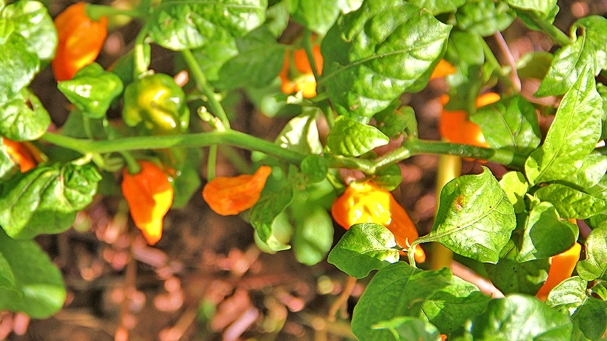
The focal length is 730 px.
[request] Would you say the green pepper near (x=156, y=105) is wider than 40 millimetres?
A: Yes B: No
[reply] B
[request] Would you say the green leaf near (x=378, y=53) is wider than 70 millimetres?
A: No B: Yes
[reply] A
[request] Would you say the orange pepper near (x=376, y=213) is wider than 10 millimetres?
A: Yes B: No
[reply] A
[request] I'd like the distance from the camera to the plant branch near (x=205, y=87).
A: 171 millimetres B: 727 millimetres C: 352 millimetres D: 1500 millimetres
[reply] C
